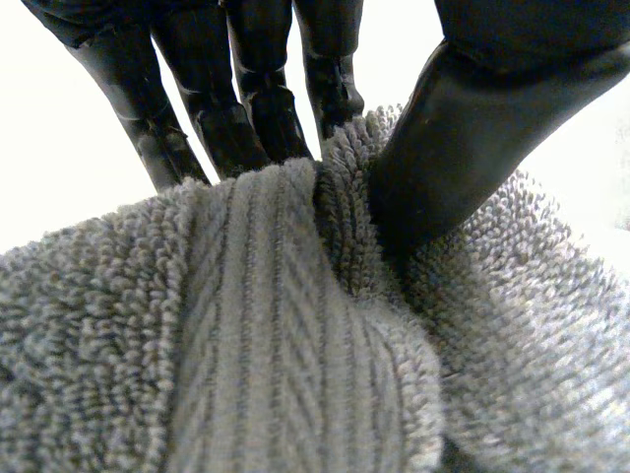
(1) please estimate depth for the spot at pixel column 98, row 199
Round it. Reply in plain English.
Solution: It's 63 centimetres away.
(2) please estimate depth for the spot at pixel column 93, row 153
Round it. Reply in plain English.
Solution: It's 60 centimetres away.
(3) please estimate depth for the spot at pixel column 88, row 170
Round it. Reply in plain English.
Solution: It's 61 centimetres away.
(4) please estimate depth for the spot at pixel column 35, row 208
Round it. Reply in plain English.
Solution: It's 60 centimetres away.
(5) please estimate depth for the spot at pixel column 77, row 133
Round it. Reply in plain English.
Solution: It's 59 centimetres away.
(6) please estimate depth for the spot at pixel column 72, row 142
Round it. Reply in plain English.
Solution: It's 58 centimetres away.
